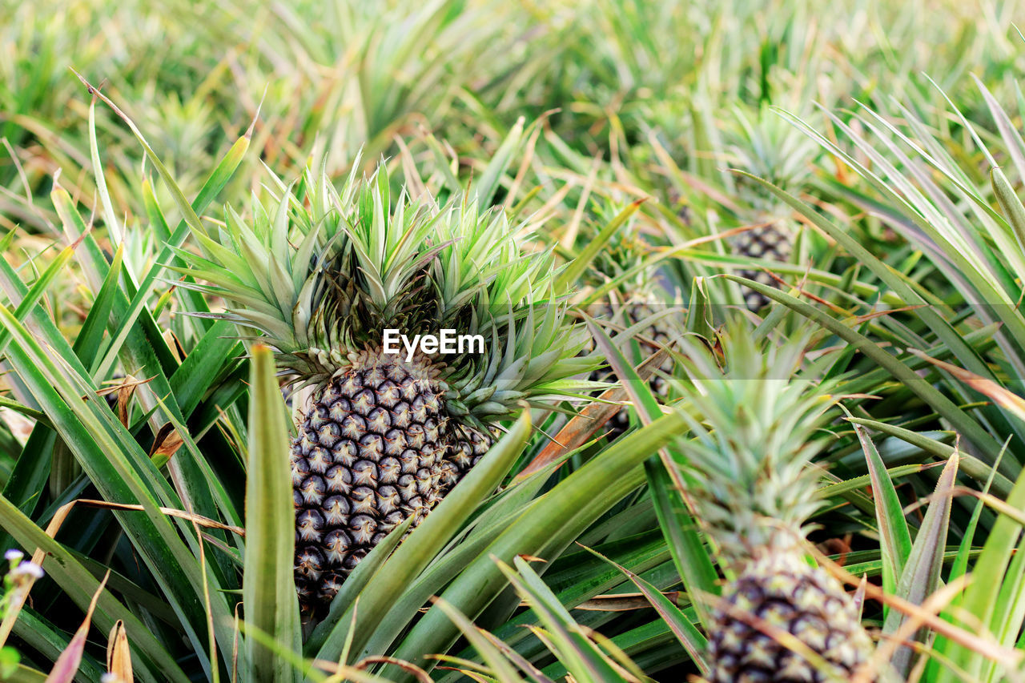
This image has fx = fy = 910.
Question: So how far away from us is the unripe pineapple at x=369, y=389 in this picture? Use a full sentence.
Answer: The camera is separated from the unripe pineapple at x=369, y=389 by 61.5 cm.

